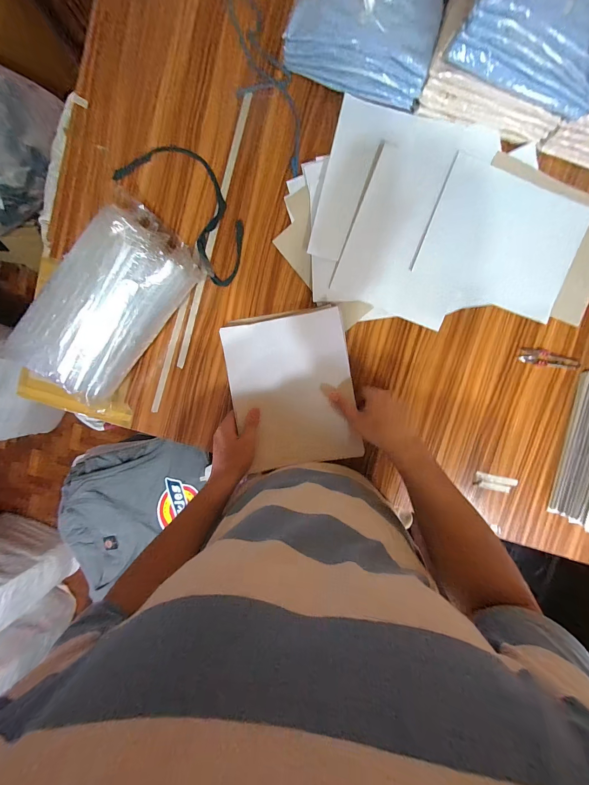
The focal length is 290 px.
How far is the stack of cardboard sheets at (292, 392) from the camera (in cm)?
51.6
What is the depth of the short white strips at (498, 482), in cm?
54.2
